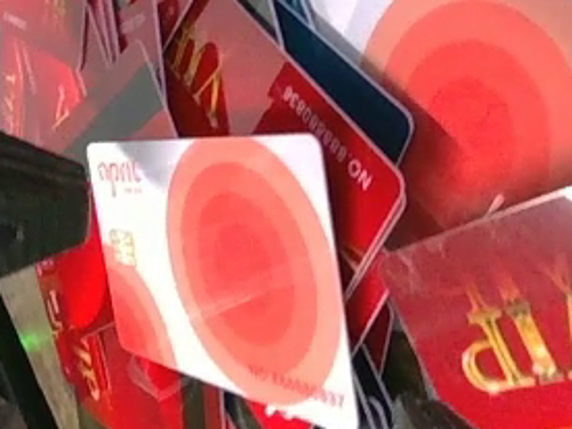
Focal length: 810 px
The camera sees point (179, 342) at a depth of 187 mm.
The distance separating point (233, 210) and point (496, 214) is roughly 57 mm.
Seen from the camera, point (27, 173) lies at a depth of 157 mm.
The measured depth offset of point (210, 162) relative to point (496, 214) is 42 mm.
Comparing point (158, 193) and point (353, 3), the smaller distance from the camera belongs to point (353, 3).
